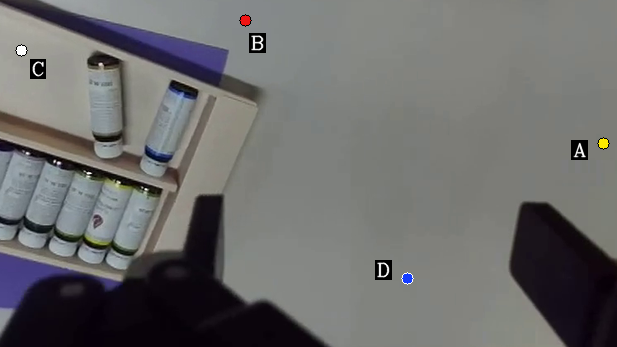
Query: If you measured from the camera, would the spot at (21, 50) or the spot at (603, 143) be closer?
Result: the spot at (21, 50)
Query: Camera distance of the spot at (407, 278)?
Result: 66.1 cm
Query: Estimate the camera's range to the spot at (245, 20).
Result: 49.1 cm
